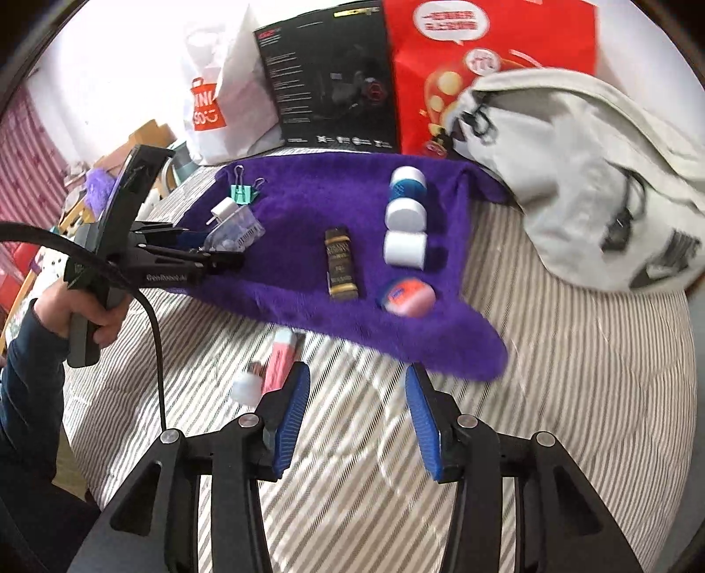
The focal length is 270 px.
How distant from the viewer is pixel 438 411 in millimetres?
83

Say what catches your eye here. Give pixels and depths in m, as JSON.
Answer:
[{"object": "towel", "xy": [309, 199], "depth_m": 0.306}]

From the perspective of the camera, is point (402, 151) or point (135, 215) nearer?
point (135, 215)

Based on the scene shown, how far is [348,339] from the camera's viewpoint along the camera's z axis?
19.8 centimetres

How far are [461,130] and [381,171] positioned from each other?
0.109 meters

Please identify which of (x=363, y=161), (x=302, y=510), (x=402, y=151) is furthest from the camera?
(x=402, y=151)

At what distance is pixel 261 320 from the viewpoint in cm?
22.5

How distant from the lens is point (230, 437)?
6.5 centimetres

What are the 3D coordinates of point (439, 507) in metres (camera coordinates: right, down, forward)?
(0.052, 0.131, 0.129)

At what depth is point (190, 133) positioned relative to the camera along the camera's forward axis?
38.9 centimetres

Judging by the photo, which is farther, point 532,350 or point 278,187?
point 278,187

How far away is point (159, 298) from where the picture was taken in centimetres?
26.7

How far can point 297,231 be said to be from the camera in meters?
0.277

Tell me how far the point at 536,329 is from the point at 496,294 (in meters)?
0.046

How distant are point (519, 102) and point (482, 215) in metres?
0.133

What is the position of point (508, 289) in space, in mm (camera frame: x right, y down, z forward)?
(129, -9, 207)

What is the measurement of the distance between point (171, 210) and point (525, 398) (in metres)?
0.566

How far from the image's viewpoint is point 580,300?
188 millimetres
